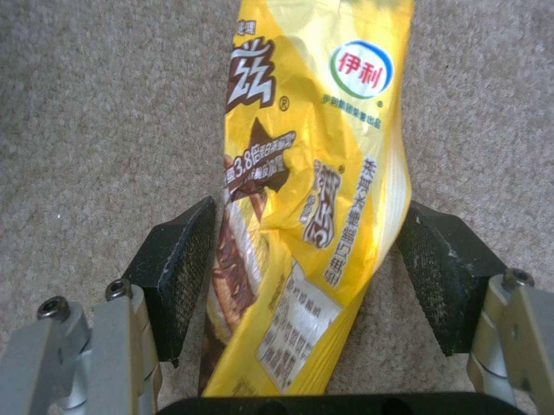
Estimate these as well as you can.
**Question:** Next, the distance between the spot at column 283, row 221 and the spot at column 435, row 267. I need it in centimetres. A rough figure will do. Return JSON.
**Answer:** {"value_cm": 6}

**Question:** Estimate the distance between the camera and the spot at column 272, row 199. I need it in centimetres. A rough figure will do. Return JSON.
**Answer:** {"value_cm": 10}

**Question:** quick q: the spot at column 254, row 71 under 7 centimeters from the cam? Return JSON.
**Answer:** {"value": false}

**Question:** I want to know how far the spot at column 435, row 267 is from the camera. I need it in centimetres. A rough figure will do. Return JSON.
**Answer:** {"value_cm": 10}

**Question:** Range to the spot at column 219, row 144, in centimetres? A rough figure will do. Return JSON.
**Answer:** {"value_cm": 13}

